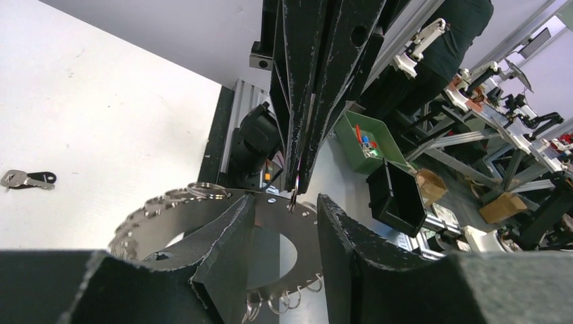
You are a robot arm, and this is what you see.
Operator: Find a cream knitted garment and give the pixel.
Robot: I can't tell, because I don't see any cream knitted garment.
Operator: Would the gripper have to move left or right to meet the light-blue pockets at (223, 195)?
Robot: I don't see any light-blue pockets in this image.
